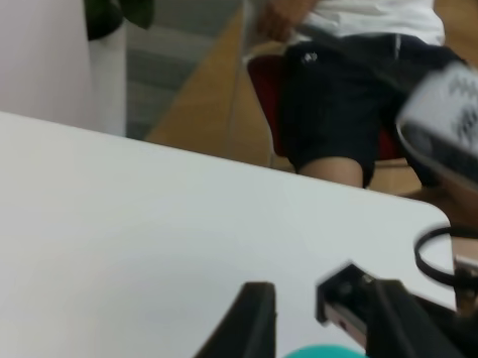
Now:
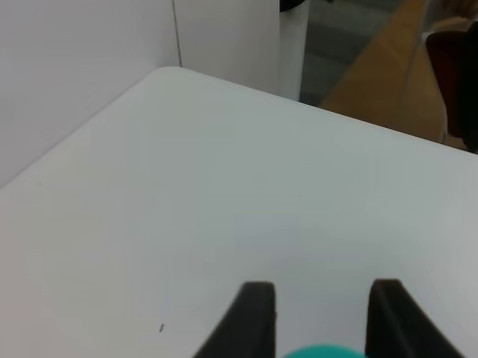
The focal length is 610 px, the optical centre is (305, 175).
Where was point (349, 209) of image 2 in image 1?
[162, 241]
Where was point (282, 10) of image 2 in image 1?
[93, 37]
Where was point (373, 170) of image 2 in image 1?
[187, 199]
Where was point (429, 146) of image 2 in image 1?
[242, 169]
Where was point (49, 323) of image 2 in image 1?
out of view
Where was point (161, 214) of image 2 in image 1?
out of view
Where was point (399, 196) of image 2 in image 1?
[214, 222]
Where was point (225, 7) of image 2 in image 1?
[18, 38]
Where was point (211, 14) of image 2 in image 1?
[1, 46]
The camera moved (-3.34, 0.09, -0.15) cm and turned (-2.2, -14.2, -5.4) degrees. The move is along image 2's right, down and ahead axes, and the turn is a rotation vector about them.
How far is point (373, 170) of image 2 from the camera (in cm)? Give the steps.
Same point in image 1: (187, 199)
Lens distortion: small
Without the rotation = (187, 199) rotated by (2.2, 14.2, 5.4) degrees = (339, 171)
Shift in x = 339 − 373 = -34 px
Pixels from centre = 339 − 305 = 34 px
Depth = (focal length × move right − pixels from centre × move ahead) ÷ shift = (610 × (-3.34) − 34 × (-0.15)) ÷ (-34) = (-2037.4 − (-5.1)) ÷ (-34) = -2032.3 ÷ (-34) = 59.8 cm
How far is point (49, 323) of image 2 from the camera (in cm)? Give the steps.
Same point in image 1: out of view, so can't triangulate
Estimated depth ≈ 45.9 cm
